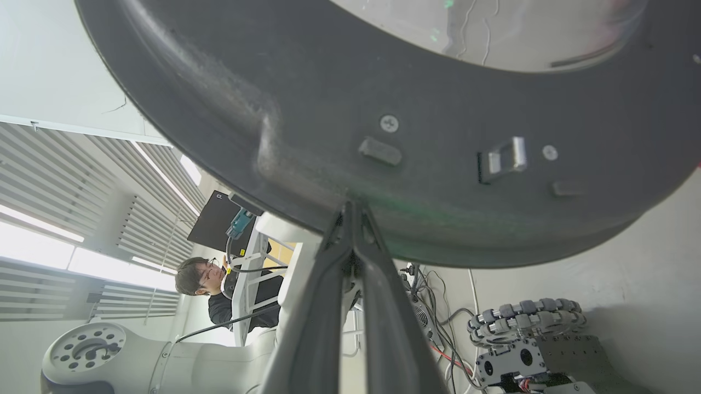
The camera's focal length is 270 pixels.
Distance of the point at [639, 232] from the lens in centimetres? Return JSON.
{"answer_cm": 39.8}
